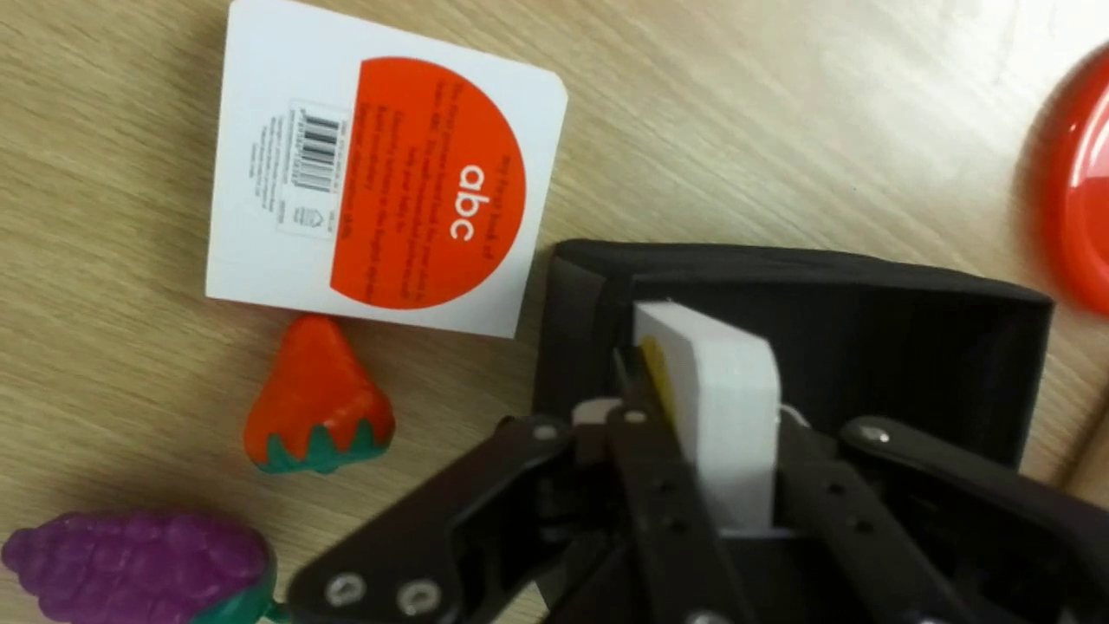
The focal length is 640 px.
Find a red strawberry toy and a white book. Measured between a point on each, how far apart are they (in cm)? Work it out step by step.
Red strawberry toy: at (315, 398), depth ≈ 18.8 cm
White book: at (425, 183), depth ≈ 20.1 cm
Offset across the image ≈ 7.3 cm
Depth offset = 20.1 − 18.8 = 1.3 cm
Distance = √(offset across the image² + depth offset²) = √(7.3² + 1.3²) = 7.4 cm
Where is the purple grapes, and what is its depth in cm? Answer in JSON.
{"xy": [143, 562], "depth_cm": 19.2}
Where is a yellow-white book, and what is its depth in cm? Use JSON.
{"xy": [740, 373], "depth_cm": 11.2}
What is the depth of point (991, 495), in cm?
10.2
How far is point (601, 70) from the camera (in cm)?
22.4
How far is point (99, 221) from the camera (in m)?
0.19
